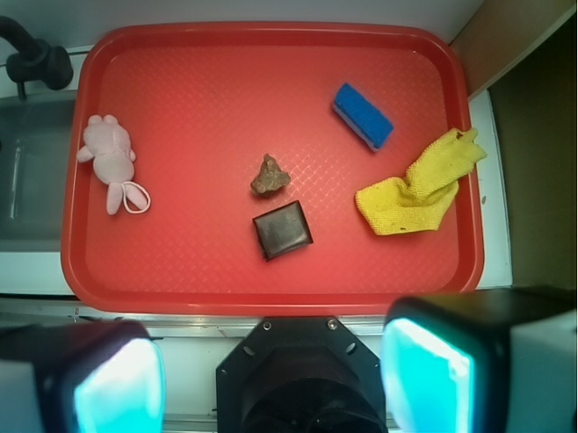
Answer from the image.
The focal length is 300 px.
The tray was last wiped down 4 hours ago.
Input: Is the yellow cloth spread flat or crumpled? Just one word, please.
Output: Crumpled
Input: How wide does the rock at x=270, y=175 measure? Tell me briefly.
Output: About 2.7 centimeters.
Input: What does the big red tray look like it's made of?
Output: Textured plastic
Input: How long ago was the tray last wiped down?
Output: It was last wiped down 4 hours ago.
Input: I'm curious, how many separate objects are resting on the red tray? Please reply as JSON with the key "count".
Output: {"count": 5}
